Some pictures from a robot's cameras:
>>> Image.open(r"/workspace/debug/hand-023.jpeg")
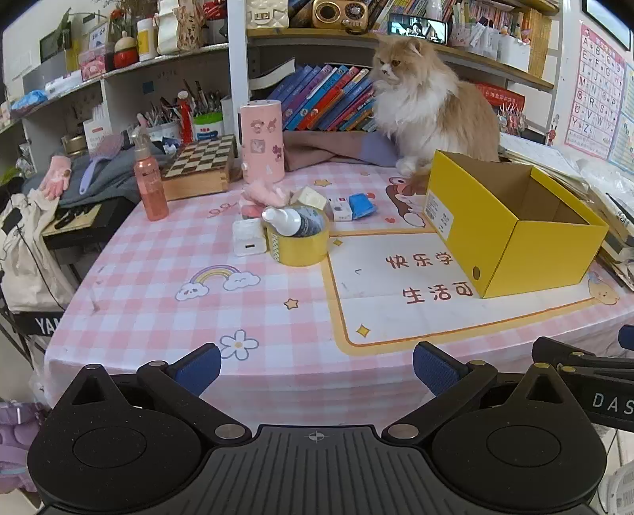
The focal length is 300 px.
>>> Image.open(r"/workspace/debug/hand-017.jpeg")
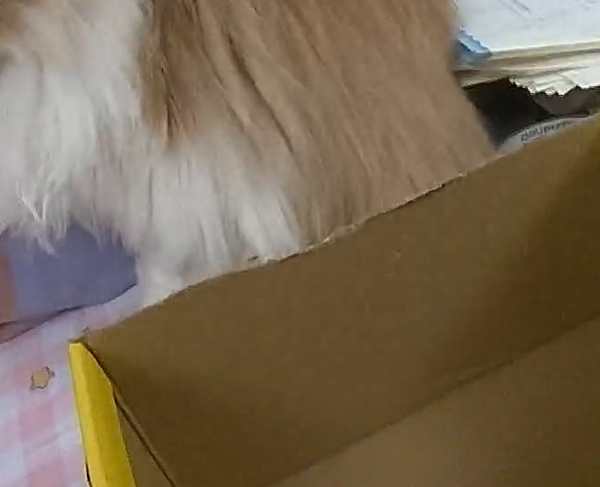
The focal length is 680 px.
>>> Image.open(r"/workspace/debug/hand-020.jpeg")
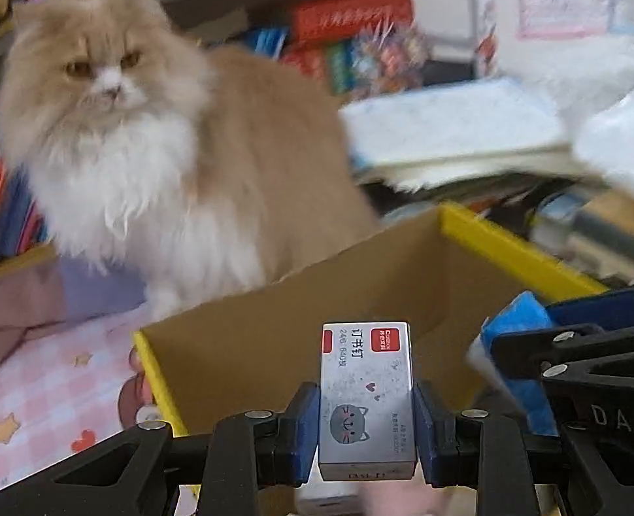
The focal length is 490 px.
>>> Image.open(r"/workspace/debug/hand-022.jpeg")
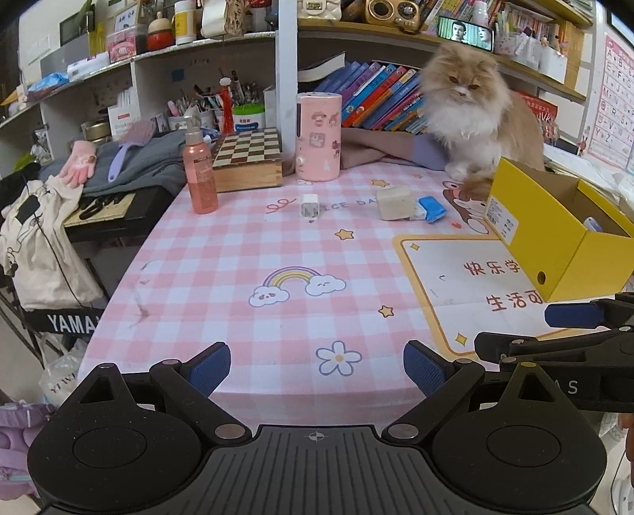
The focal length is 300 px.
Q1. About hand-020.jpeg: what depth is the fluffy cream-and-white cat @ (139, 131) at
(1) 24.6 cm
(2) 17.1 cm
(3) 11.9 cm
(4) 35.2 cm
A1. 4

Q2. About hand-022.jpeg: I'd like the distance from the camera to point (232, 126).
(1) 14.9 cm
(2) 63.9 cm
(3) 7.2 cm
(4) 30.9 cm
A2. 2

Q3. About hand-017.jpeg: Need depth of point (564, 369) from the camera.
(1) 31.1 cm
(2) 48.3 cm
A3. 1

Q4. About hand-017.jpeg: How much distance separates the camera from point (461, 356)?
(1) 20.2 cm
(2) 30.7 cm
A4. 2

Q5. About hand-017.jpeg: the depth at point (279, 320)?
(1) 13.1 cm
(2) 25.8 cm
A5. 2

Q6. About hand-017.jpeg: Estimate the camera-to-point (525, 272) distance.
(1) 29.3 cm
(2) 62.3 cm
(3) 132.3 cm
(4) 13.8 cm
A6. 1

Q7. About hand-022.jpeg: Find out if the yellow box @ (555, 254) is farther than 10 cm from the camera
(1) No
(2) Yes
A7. 2

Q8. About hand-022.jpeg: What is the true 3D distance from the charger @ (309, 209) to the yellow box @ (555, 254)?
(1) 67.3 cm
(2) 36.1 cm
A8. 2

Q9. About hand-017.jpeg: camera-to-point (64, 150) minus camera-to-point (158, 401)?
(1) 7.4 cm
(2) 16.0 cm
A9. 1

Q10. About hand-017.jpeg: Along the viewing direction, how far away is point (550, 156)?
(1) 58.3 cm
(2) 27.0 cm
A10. 2

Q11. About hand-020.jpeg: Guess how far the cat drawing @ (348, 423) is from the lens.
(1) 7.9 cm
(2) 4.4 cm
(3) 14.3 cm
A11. 3

